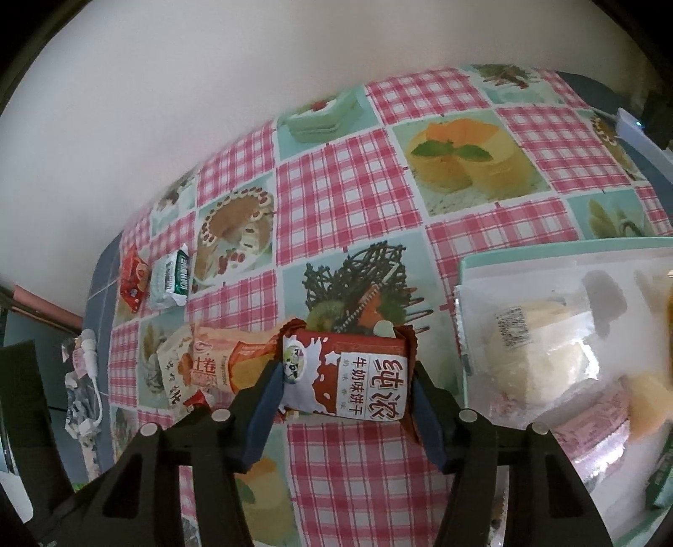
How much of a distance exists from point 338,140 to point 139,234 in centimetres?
35.7

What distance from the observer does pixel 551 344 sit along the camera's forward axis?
0.085 meters

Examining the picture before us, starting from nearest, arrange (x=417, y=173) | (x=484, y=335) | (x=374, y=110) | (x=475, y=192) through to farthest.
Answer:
(x=484, y=335), (x=475, y=192), (x=417, y=173), (x=374, y=110)

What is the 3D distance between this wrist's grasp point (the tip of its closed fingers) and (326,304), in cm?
6.3

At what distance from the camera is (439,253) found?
0.164 m

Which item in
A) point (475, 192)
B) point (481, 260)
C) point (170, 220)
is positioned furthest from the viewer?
point (170, 220)

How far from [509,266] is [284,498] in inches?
8.57

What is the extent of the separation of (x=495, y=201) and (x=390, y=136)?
0.116m

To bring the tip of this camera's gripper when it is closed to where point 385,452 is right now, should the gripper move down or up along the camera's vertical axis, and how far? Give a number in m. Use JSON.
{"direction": "down", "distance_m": 0.059}

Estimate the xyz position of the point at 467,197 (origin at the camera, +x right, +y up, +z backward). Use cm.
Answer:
(9.5, 7.4, -16.8)

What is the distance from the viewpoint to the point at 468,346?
11.1cm

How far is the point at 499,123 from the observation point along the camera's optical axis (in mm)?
173

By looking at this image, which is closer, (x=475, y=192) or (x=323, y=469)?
(x=323, y=469)

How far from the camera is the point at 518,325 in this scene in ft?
0.301

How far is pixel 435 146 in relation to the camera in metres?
0.189

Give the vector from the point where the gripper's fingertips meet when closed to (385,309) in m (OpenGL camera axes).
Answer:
(0.028, 0.028, -0.037)

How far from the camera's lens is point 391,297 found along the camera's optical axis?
167 millimetres

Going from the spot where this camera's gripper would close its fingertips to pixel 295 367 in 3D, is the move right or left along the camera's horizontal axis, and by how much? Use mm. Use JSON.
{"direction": "left", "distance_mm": 22}

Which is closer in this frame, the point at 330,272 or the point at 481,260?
the point at 481,260

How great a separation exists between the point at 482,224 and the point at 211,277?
9.67 inches

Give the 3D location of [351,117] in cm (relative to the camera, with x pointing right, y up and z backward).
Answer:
(1.1, 18.9, -22.6)

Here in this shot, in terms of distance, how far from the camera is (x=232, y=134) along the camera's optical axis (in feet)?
1.001

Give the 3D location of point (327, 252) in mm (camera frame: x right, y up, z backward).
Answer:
(-11, 33, -194)

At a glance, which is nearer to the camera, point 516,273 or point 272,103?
point 516,273

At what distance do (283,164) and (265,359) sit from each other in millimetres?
201

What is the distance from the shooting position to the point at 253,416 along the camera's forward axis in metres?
0.076

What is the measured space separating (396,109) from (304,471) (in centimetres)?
32.9
